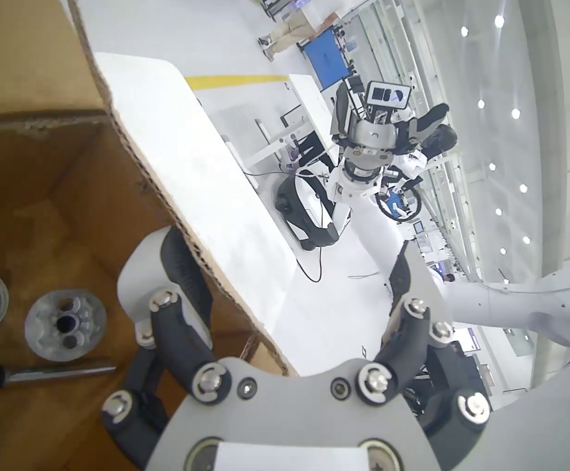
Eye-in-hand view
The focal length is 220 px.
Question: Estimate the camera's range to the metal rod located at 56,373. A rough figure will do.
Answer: I'd estimate 19 centimeters.

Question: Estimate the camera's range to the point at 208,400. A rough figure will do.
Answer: I'd estimate 5 centimeters.

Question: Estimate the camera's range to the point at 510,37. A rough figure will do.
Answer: I'd estimate 401 centimeters.

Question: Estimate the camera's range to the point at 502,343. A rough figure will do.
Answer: I'd estimate 450 centimeters.

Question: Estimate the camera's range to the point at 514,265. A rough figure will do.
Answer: I'd estimate 565 centimeters.

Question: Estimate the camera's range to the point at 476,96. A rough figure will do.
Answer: I'd estimate 530 centimeters.

